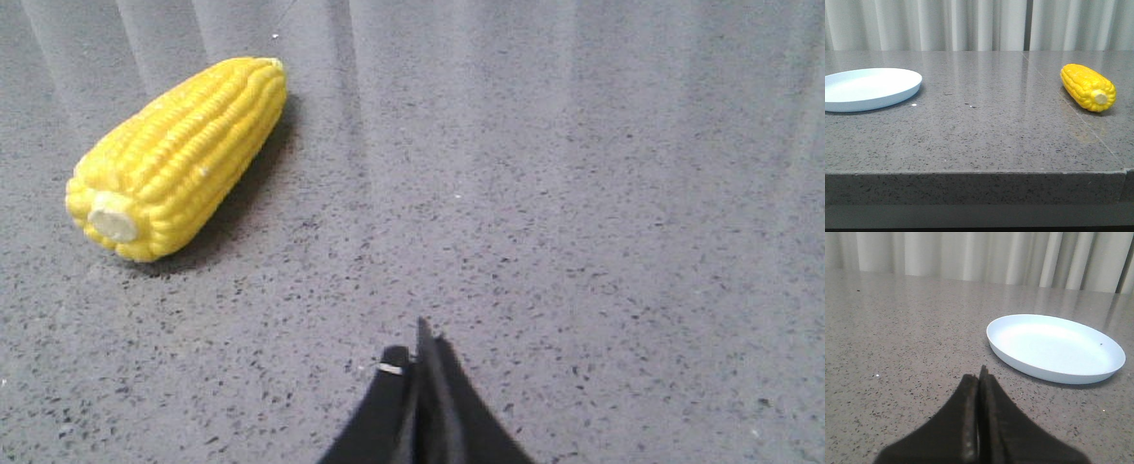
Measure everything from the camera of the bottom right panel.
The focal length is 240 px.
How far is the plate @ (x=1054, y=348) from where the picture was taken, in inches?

13.8 inches

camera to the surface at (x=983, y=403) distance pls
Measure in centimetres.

9.8 centimetres

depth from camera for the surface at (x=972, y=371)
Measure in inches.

11.2 inches

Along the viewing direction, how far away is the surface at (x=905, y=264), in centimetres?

72.2 centimetres

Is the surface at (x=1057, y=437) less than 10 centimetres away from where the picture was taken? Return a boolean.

False

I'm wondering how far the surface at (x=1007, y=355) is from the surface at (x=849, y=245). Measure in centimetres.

65.7 centimetres

